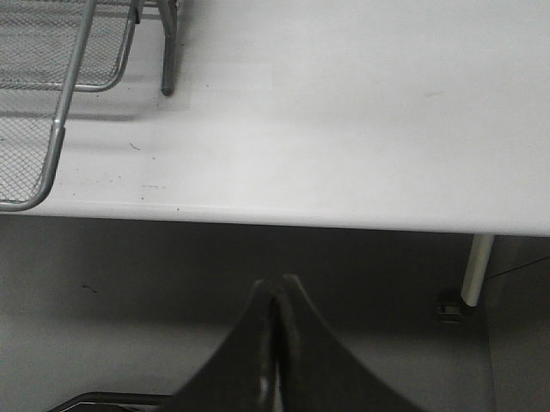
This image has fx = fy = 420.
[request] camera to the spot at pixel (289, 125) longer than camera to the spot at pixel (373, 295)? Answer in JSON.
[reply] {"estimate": false}
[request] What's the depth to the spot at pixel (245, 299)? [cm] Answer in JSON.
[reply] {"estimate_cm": 101.6}
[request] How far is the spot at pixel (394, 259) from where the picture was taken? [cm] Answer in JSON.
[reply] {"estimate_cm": 102.7}
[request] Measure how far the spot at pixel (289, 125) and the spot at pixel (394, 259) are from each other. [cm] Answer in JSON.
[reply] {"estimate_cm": 73.9}
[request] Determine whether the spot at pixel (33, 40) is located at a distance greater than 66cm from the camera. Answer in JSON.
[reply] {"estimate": false}
